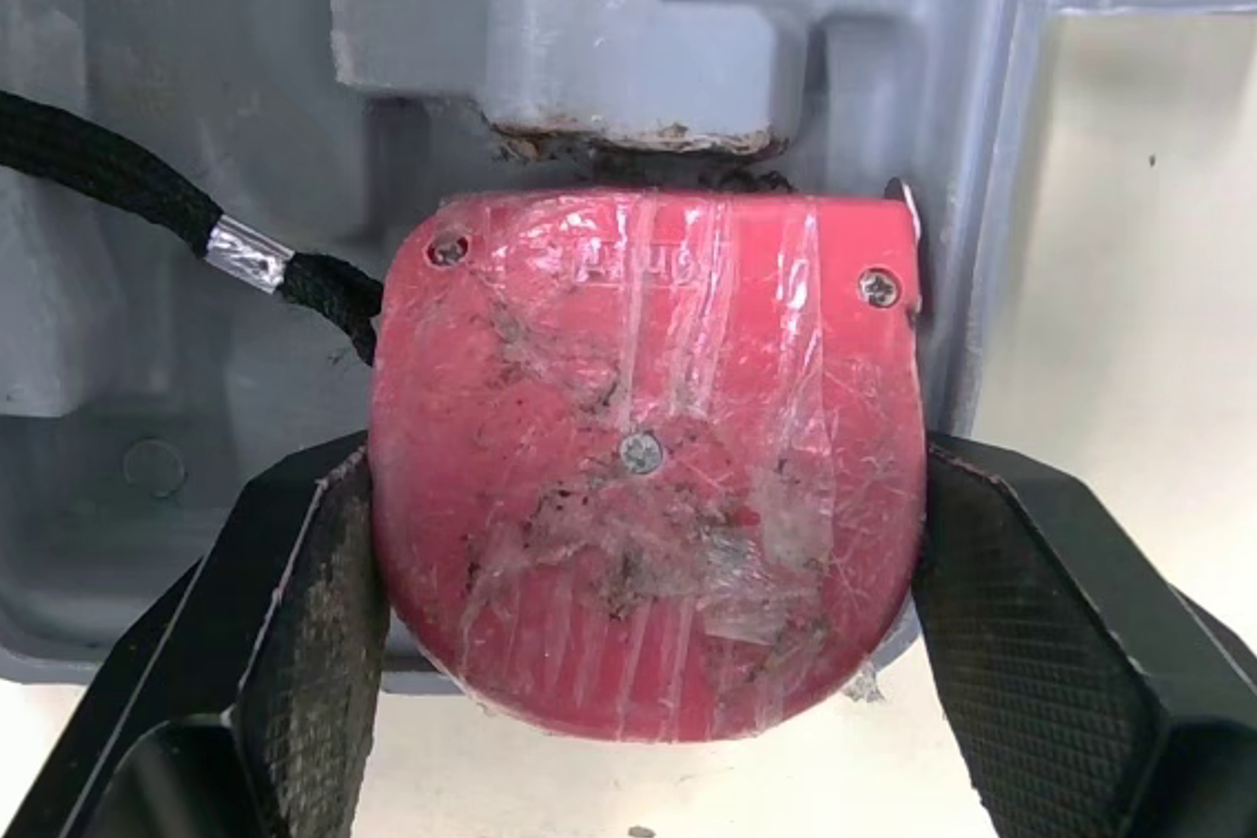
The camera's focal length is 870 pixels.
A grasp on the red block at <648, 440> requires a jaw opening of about 5.4 centimetres.
